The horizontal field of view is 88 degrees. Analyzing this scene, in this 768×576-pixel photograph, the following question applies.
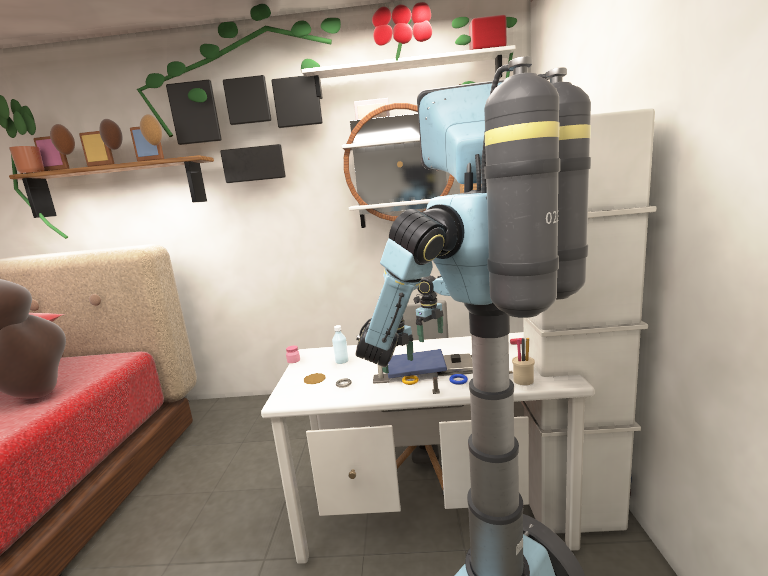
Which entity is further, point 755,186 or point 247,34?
point 247,34

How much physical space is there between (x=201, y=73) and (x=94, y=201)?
1255 mm

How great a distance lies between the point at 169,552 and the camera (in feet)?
6.148

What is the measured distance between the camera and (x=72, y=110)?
2812 millimetres

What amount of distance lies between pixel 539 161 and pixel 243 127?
259.1cm

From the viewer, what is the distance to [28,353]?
195.8cm

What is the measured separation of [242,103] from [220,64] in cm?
38.0

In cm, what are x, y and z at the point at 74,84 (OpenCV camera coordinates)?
(-216.6, -142.4, 277.0)

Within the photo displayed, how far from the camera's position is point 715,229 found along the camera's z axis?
1.221 m

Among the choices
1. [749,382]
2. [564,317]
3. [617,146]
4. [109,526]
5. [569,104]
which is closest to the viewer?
[569,104]

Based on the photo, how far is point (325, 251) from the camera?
3.006 m

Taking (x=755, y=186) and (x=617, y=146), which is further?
(x=617, y=146)

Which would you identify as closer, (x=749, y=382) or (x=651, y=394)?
(x=749, y=382)

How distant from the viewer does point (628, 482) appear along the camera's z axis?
66.62 inches

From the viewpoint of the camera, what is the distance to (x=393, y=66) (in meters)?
2.525

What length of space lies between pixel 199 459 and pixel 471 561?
196.3cm

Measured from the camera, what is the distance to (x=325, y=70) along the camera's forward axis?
8.130 ft

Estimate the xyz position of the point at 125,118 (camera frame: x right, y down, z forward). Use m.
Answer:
(-1.838, -1.205, 2.815)

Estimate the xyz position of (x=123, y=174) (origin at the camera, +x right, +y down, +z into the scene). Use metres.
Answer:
(-1.915, -0.834, 2.910)

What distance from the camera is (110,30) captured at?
2.614 m

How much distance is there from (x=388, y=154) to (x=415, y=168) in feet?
0.666

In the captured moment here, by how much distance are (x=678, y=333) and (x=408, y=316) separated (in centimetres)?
128.5

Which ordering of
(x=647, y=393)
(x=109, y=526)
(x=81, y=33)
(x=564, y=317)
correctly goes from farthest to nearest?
(x=81, y=33)
(x=109, y=526)
(x=647, y=393)
(x=564, y=317)
